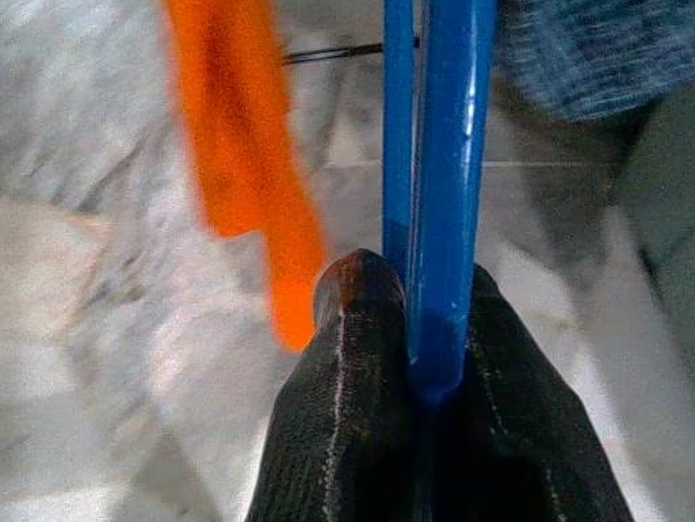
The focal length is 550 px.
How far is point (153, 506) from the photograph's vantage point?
68.4cm

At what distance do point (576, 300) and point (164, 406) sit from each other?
606 mm

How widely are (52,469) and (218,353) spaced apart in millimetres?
246

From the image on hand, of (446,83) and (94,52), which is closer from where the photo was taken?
(446,83)

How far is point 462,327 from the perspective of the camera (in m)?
0.061

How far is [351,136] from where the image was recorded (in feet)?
3.019

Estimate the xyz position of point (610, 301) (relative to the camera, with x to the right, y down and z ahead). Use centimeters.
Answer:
(39.5, 6.1, 82.2)

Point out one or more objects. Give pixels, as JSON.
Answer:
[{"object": "blue hanger", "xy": [443, 156]}]

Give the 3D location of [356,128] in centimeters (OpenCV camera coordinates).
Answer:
(1.5, -22.3, 92.6)

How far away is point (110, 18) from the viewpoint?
100.6cm

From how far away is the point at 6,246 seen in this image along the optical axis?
826 mm

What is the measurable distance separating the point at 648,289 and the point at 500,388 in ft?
2.912

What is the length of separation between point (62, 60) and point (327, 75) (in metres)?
0.459

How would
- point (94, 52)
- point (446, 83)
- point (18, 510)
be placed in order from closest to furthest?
point (446, 83)
point (18, 510)
point (94, 52)

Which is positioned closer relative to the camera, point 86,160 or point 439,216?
point 439,216

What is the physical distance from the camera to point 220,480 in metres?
0.699

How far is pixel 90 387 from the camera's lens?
74.1 centimetres

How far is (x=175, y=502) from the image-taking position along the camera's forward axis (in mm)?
687
